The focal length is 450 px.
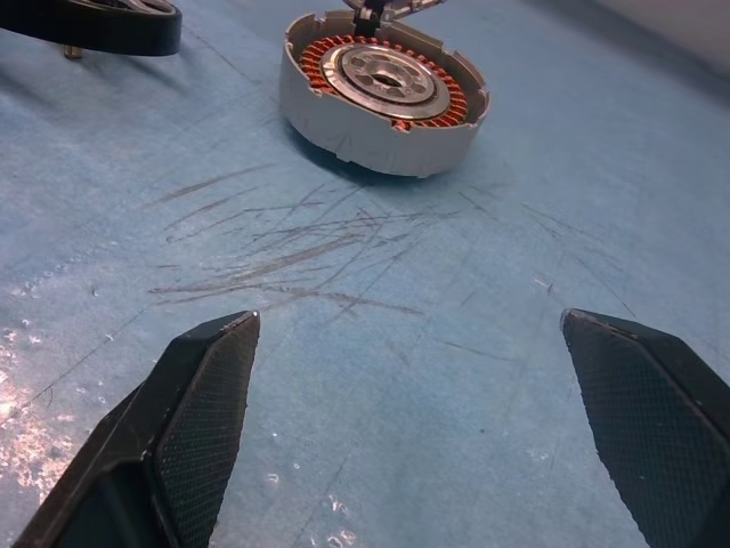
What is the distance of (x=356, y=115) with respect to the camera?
0.570 ft

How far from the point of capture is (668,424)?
70 mm

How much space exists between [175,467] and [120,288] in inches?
3.54

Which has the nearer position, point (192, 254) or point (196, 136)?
point (192, 254)

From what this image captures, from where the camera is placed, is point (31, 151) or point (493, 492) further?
point (31, 151)

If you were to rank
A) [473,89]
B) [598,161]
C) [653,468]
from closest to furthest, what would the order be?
[653,468] < [473,89] < [598,161]

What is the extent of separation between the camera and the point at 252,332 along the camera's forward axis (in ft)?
0.324

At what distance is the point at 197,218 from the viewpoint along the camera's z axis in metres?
0.160

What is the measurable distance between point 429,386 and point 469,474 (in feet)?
0.094

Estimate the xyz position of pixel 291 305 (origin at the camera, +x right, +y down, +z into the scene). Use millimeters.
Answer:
(-24, 11, 150)

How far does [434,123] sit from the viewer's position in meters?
0.194

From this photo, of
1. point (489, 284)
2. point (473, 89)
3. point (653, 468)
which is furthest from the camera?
point (473, 89)

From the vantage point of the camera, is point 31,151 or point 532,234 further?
point 532,234

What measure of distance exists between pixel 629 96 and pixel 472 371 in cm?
32.6

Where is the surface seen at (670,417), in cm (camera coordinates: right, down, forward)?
(4.8, 2.3, 7.0)

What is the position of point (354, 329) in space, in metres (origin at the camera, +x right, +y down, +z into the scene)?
(-0.003, 0.019, 0.151)

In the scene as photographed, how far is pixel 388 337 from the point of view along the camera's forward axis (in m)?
0.154

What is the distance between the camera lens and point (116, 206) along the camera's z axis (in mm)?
152

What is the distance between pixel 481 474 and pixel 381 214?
0.106 meters

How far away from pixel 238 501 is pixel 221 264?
7.5 centimetres

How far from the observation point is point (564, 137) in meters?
0.281

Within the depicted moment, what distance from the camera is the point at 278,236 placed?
6.52 inches

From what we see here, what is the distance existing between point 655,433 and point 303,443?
85 millimetres
